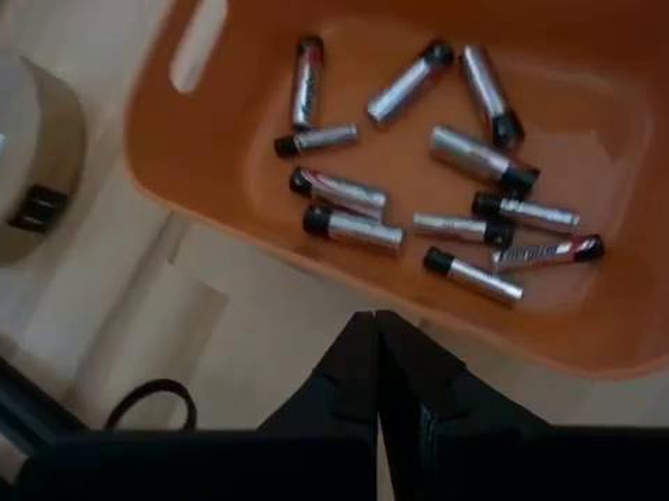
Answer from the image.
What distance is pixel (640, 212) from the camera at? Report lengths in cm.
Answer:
roughly 18.8 centimetres
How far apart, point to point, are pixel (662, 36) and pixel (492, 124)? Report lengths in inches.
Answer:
roughly 2.6 inches
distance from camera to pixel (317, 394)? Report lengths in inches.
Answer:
roughly 2.6 inches
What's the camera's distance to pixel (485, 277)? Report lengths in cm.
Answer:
roughly 19.6 centimetres
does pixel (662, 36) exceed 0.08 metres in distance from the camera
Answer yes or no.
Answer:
yes
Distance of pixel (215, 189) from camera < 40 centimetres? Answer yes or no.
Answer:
yes
